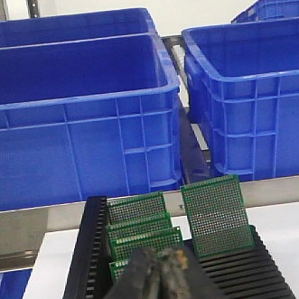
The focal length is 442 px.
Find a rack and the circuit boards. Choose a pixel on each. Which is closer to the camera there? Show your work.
Rack: at (266, 295), depth ≈ 37.2 cm
Circuit boards: at (217, 216), depth ≈ 44.5 cm
Compare the depths: 37.2 < 44.5
Closer to the camera: rack
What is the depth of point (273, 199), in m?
0.61
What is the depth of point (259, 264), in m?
0.41
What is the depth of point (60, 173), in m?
0.58
